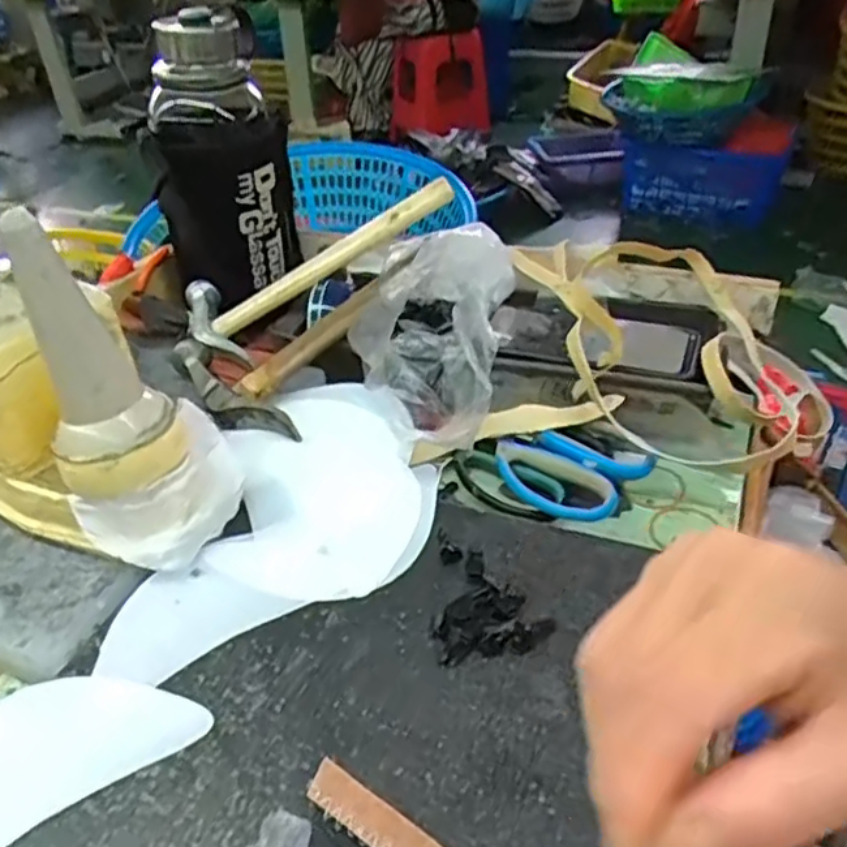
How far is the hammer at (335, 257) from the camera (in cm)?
61.3
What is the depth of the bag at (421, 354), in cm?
57.5
